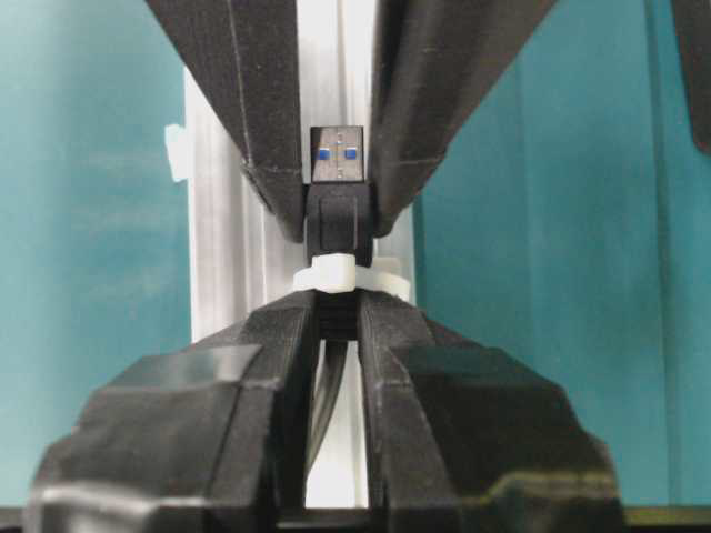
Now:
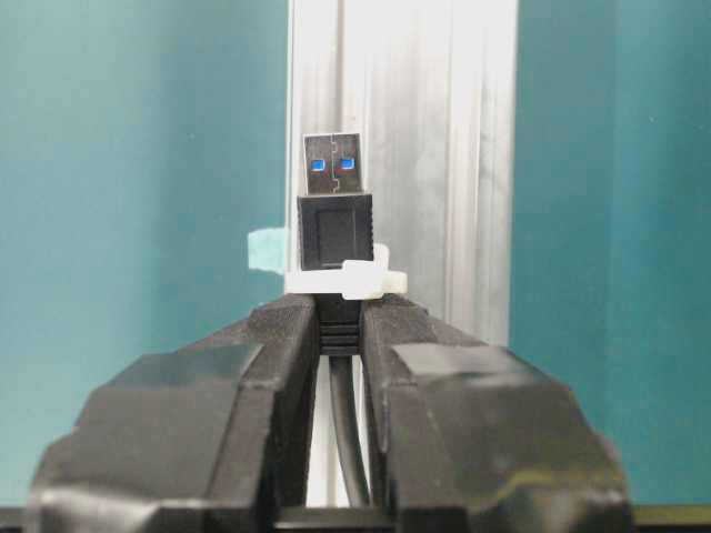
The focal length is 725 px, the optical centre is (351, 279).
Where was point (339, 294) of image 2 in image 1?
moved
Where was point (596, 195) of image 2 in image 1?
out of view
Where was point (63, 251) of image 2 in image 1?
out of view
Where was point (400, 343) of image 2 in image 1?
moved
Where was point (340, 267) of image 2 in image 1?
moved
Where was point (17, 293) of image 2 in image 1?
out of view
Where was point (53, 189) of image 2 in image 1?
out of view
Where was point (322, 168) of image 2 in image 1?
moved
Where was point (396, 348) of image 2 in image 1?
moved
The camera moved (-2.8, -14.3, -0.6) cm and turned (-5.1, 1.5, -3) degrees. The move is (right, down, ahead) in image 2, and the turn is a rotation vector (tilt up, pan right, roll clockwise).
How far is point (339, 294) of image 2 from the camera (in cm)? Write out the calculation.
Same point in image 1: it moved, so can't triangulate
Depth by eye ≈ 14.1 cm
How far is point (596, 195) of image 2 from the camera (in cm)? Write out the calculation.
Same point in image 1: out of view, so can't triangulate
Depth by eye ≈ 22.5 cm
